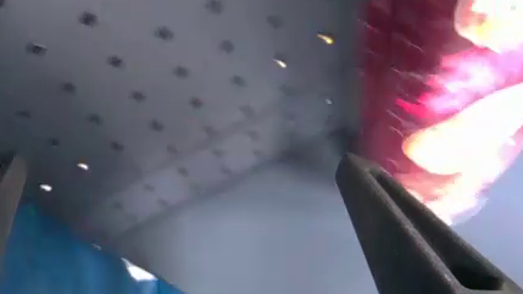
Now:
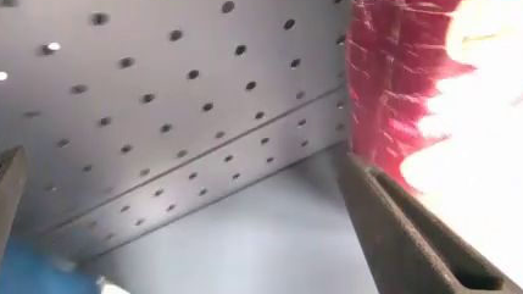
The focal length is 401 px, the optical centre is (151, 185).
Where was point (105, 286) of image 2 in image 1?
[129, 265]
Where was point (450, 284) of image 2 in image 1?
on the gripper
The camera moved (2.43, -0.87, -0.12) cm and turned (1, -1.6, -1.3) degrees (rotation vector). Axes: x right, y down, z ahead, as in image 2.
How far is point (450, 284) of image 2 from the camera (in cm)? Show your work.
Match in image 1: it moves with the camera, so can't triangulate
Estimated depth ≈ 7.6 cm
